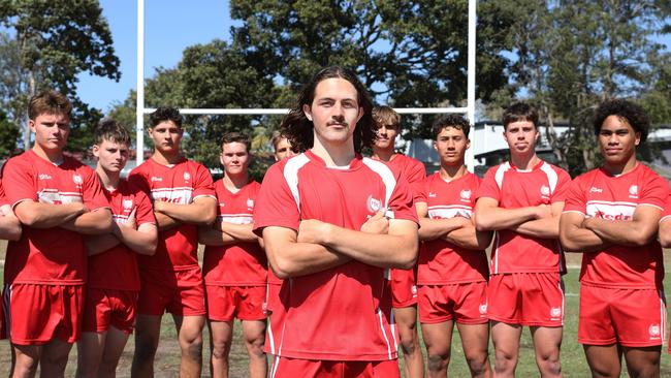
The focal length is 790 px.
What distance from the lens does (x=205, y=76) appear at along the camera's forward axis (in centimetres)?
3092

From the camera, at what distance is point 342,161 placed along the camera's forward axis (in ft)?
11.4

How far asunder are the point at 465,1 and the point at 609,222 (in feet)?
88.7

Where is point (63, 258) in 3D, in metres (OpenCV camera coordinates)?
(-1.69, 0.43, 4.93)

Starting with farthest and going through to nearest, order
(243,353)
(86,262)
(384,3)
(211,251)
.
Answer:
(384,3), (243,353), (211,251), (86,262)

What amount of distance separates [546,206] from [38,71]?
3973 cm

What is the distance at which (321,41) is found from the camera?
31516mm

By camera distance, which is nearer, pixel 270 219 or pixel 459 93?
pixel 270 219

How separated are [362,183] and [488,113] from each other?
36.7 m

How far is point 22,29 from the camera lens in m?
38.8

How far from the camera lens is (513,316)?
5383 millimetres

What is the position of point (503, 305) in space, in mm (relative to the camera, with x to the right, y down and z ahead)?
(1141, 790, 5391)

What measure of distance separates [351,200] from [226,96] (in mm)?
28100

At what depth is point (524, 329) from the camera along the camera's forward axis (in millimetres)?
9352

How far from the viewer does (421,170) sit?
6289 mm

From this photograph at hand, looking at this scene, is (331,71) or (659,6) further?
(659,6)

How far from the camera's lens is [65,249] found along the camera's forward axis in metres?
4.94

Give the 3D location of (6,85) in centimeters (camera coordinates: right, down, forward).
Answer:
(-2439, -770, 5881)

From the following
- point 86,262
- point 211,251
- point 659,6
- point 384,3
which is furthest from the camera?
point 659,6

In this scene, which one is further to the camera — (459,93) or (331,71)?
(459,93)

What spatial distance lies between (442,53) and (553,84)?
280 inches

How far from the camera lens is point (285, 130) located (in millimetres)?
3781

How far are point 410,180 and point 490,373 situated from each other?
158 cm
